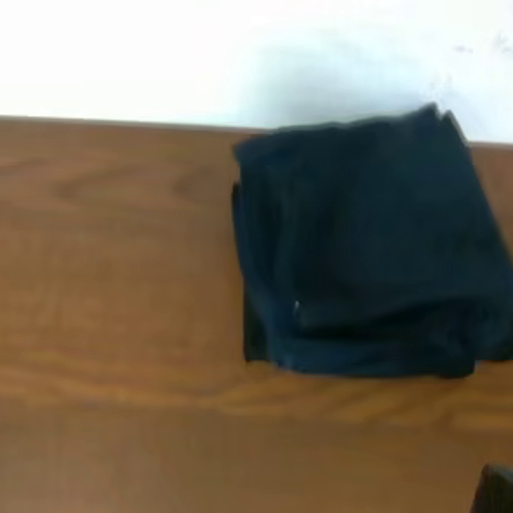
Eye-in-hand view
Width across the navy fabric, please.
Answer: 259 millimetres
please estimate depth for the navy fabric
Answer: 504 millimetres
